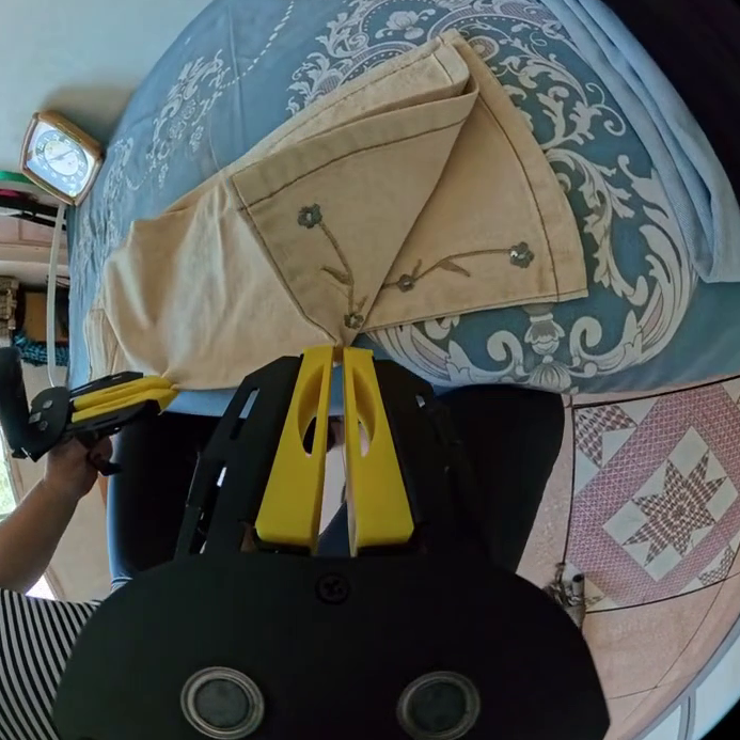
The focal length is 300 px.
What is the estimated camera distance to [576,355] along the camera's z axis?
6.31 inches

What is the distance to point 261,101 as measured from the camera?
0.265m

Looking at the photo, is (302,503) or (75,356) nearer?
(302,503)

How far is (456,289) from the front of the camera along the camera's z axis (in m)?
0.181

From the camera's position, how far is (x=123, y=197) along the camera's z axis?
1.644 ft

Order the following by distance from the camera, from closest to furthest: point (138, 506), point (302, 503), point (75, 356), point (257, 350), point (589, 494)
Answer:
point (302, 503) < point (257, 350) < point (138, 506) < point (589, 494) < point (75, 356)

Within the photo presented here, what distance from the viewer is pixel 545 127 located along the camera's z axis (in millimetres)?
145

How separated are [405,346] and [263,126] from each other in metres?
0.309

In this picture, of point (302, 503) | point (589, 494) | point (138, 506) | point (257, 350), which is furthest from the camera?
point (589, 494)

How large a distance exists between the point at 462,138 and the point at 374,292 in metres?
0.130

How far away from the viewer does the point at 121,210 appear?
50.5cm

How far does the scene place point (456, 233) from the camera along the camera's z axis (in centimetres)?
17.9

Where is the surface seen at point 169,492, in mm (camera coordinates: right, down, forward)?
(-344, 220, 423)

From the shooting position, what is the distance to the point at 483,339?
0.178m

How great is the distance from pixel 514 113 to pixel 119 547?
710 millimetres

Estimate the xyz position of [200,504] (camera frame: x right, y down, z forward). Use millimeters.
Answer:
(-40, 33, 61)

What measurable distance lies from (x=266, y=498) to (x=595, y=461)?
78.5cm

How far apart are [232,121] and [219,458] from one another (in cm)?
44.6

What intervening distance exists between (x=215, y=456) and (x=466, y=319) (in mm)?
159

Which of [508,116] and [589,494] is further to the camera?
[589,494]

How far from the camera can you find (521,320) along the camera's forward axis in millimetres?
167

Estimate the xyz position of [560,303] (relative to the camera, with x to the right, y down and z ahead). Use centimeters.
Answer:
(11.2, -3.7, 15.5)

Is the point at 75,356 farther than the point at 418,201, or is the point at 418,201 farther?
the point at 75,356
